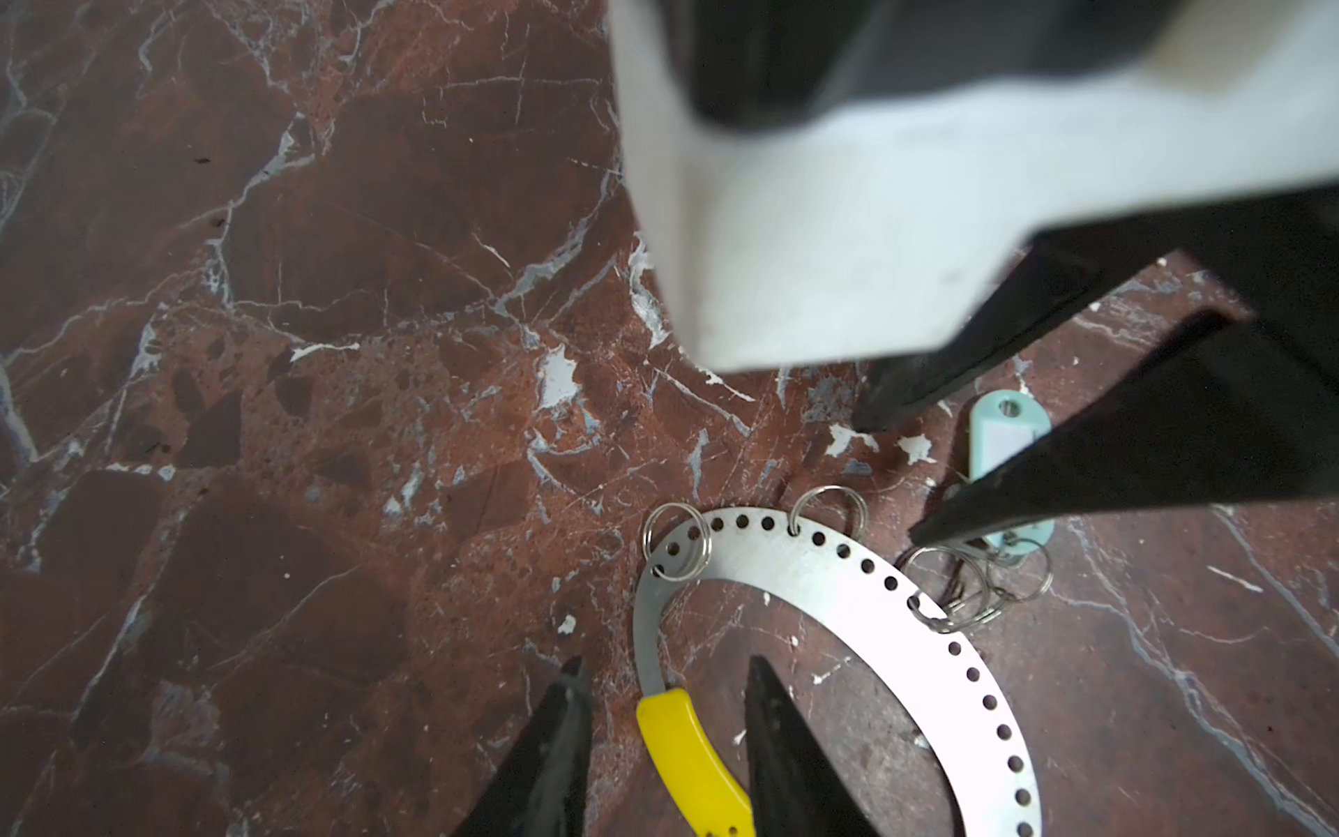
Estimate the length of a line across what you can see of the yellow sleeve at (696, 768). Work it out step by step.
True size: about 1.8 cm
Edges: (666, 787), (718, 756)
Apparent size = sqrt((718 - 666)^2 + (787 - 756)^2) = 61 px
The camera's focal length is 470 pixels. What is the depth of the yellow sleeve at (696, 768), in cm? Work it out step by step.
Distance from the camera = focal length * true size / apparent size = 470 * 1.8 / 61 = 13.9 cm
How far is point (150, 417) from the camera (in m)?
0.18
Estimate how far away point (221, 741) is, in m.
0.16
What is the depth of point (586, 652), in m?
0.15
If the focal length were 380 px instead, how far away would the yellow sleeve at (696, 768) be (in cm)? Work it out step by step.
Distance from the camera = focal length * true size / apparent size = 380 * 1.8 / 61 = 11.2 cm
